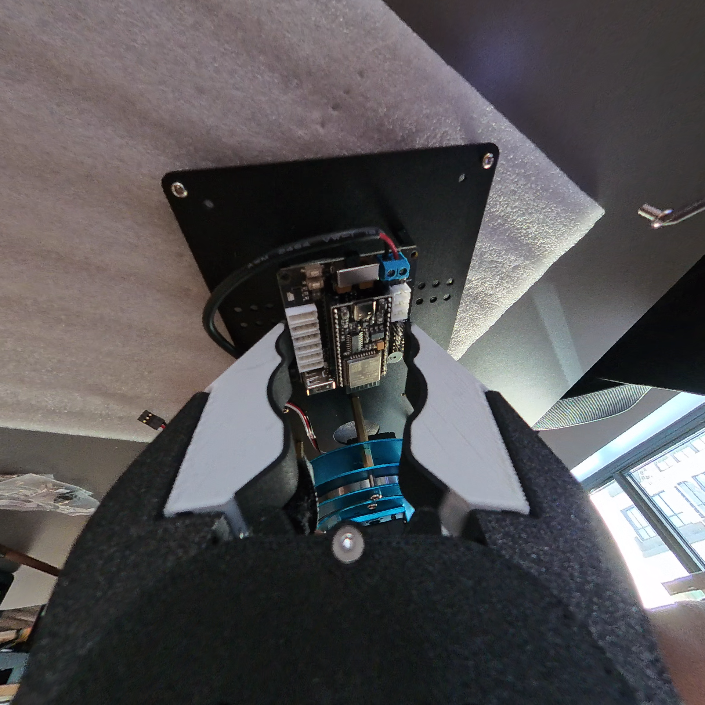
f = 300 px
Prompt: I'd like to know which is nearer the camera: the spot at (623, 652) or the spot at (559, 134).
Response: spot at (623, 652)

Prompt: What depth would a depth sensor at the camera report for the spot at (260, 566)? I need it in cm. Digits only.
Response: 4.9

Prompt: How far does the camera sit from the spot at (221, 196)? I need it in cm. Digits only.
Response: 11.3

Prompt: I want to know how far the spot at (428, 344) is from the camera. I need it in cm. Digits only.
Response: 11.5

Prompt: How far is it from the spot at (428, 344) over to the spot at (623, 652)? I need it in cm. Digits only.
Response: 8.6

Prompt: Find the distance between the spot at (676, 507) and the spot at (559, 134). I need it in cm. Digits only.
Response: 223.1

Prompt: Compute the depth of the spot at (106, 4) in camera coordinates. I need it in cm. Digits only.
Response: 8.5

